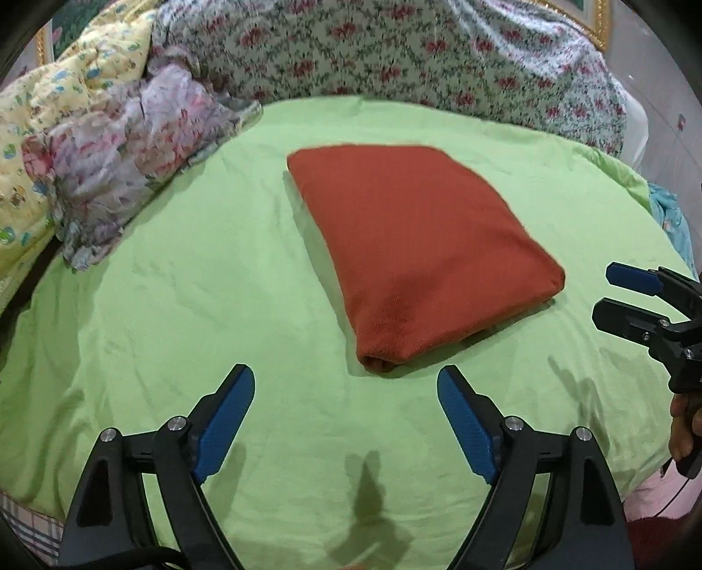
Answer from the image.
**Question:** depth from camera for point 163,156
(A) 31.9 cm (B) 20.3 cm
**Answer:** (A)

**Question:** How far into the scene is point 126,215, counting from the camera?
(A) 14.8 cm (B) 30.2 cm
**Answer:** (B)

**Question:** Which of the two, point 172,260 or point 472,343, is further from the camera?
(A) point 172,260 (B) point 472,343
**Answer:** (A)

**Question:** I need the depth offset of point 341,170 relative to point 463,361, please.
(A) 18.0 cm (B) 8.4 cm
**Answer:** (B)

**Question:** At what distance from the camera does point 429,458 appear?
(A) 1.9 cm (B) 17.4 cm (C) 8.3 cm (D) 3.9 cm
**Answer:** (B)

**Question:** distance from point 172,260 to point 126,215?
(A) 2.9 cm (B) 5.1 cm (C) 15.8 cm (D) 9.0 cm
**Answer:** (C)

